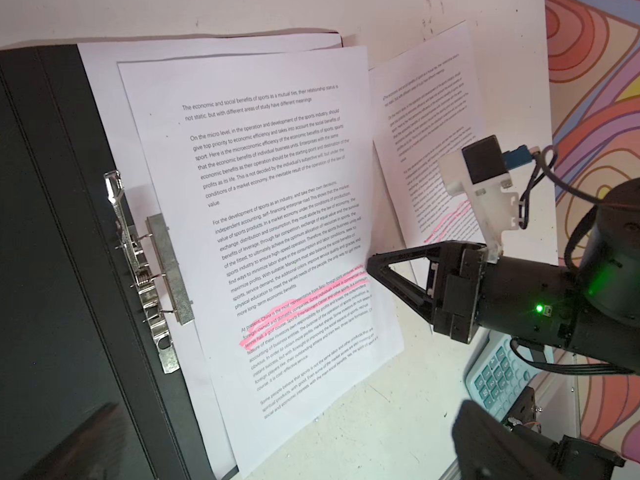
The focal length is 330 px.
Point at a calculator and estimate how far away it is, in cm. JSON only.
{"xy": [499, 374], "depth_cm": 47.1}
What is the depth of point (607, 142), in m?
0.548
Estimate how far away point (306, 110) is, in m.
0.285
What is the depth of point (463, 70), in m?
0.407
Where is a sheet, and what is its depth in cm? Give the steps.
Location: (253, 127)
Edges: (241, 57), (341, 394)
Size in pixels = sqrt((341 - 241)^2 + (394 - 57)^2) = 352 px
True size ≈ 29.9 cm
Distance from the camera = focal length * true size / size in pixels = 330 * 29.9 / 352 = 28.0 cm
